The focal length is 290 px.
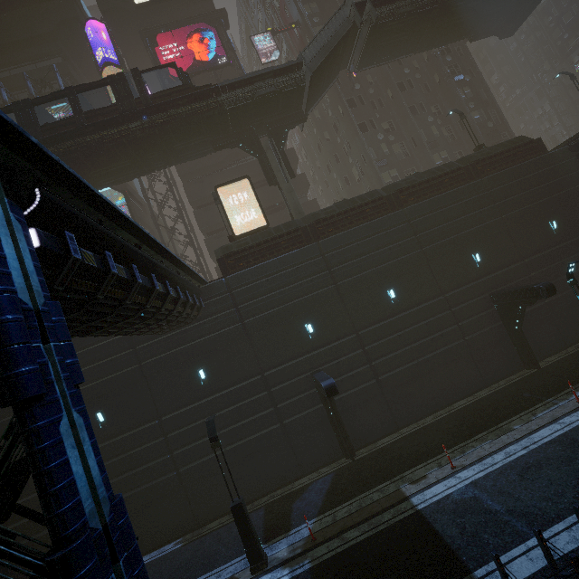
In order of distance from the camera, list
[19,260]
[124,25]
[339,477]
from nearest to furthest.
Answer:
[19,260], [339,477], [124,25]

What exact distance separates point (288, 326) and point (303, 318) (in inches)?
39.6

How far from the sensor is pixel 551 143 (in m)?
56.1

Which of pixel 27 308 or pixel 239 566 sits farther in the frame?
pixel 239 566

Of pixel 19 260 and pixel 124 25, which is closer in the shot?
pixel 19 260

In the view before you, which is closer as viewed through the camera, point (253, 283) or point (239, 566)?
point (239, 566)

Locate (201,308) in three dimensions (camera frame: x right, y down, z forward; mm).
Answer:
(-4806, 1060, 15773)

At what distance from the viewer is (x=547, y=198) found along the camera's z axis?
63.2 feet

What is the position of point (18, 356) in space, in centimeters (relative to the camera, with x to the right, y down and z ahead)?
(-321, 80, 343)

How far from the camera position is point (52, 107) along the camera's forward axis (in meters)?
27.2

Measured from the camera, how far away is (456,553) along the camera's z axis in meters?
8.45

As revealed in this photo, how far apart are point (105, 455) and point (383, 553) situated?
13923mm

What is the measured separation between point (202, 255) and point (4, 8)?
3292cm

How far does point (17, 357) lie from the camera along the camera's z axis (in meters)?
3.42

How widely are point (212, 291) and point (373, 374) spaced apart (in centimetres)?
1049

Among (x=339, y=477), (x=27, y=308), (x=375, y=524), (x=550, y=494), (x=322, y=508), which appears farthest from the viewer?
(x=339, y=477)

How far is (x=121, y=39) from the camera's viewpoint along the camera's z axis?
112ft

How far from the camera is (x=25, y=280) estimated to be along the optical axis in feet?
13.5

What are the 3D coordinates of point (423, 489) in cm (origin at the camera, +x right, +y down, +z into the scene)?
(529, 790, 1141)

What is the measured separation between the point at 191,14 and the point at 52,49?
15.3 m

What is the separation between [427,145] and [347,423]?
1120 inches

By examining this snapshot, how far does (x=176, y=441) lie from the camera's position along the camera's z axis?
1550 cm

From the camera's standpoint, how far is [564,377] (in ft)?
49.1
